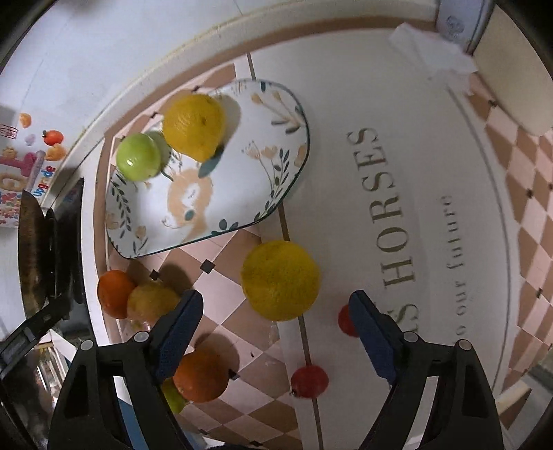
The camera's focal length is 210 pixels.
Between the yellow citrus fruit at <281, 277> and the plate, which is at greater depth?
The plate.

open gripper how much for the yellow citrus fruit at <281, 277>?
5.1 cm.

